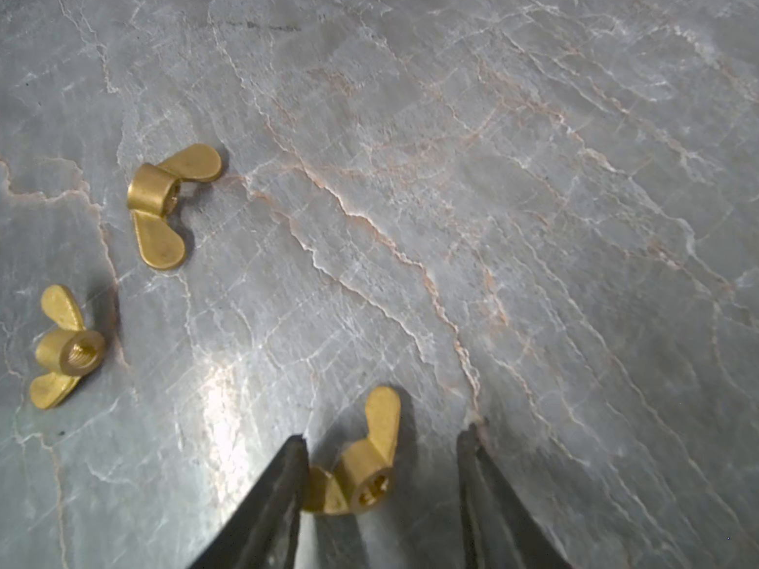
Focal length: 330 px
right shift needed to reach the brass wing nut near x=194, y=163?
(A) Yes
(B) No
B

